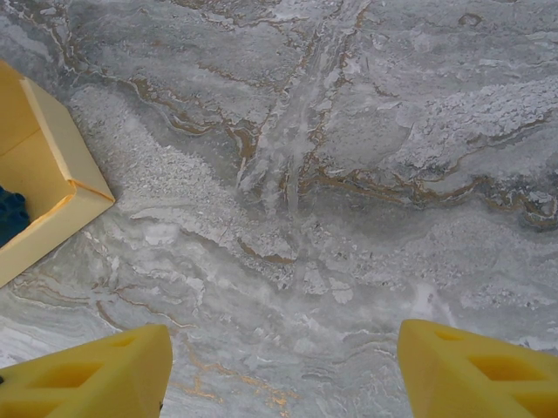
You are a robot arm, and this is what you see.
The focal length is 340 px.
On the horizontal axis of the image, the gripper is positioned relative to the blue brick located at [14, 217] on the right.
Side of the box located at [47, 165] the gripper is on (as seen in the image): right
